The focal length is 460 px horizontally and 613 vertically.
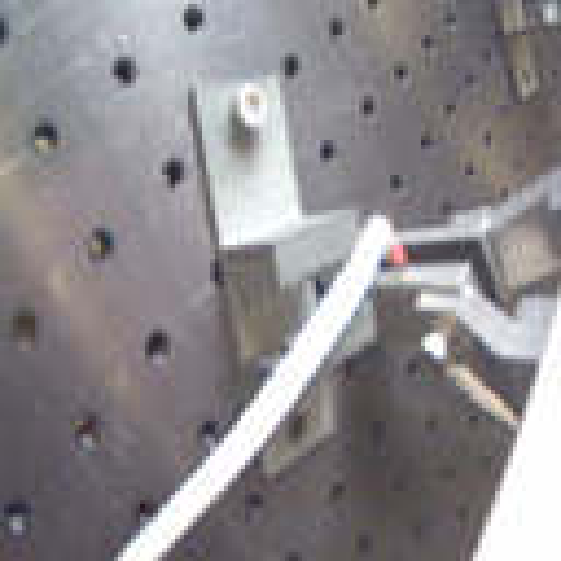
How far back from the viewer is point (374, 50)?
16.0 cm

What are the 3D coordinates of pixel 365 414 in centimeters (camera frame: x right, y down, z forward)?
(2.9, 3.4, 15.8)

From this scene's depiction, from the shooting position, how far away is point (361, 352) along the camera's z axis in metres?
0.16

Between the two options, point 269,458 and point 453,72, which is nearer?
point 269,458

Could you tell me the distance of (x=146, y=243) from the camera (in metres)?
0.11

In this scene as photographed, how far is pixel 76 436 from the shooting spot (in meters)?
0.11

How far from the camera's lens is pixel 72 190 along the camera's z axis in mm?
100

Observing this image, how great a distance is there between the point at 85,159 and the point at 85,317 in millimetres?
28

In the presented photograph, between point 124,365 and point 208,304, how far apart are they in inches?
1.02

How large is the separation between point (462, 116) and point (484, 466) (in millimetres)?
130

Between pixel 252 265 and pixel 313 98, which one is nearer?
pixel 252 265

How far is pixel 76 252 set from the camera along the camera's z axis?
101 millimetres

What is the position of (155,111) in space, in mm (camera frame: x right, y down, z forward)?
(-33, -33, 113)

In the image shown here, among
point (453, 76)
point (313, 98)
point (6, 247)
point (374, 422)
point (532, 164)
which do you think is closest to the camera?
point (6, 247)

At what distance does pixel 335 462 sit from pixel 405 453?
0.123 ft

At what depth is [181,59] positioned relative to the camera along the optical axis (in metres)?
0.12

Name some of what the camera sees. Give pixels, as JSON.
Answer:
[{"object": "cable", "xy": [287, 383]}]

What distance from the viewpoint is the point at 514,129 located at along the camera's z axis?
22.8 centimetres
